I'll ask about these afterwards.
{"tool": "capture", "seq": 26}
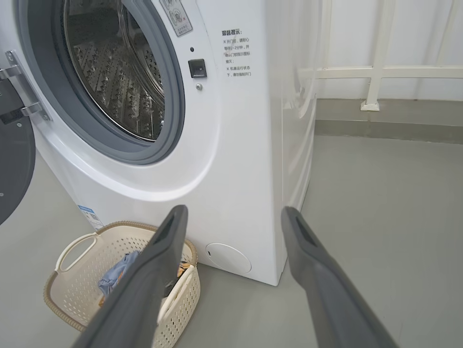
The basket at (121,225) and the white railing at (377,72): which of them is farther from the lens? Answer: Farther: the white railing
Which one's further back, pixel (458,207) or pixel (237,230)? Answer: That would be pixel (458,207).
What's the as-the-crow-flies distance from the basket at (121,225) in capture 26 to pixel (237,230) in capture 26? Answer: Approximately 0.300m.
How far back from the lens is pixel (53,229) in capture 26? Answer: 0.773m or so.
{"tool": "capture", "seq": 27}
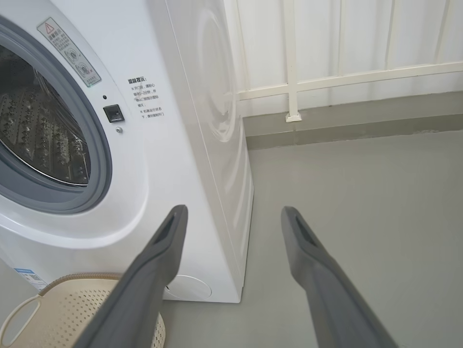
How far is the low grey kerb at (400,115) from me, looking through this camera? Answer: 0.977m.
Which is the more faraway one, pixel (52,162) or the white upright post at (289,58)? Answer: The white upright post at (289,58) is the more distant one.
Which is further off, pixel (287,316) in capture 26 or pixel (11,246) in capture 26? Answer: The more distant is pixel (11,246) in capture 26.
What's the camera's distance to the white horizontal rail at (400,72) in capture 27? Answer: Roughly 0.960m.
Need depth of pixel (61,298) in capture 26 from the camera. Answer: 0.454m, roughly.
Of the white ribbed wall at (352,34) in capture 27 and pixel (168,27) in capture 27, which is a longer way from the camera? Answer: The white ribbed wall at (352,34) in capture 27 is the farther one.
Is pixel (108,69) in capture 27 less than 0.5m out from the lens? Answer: Yes
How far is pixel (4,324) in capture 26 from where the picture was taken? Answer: Maybe 0.518m.
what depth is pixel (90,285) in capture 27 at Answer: That's 0.508m.
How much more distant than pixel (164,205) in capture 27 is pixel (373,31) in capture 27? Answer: Approximately 0.560m.
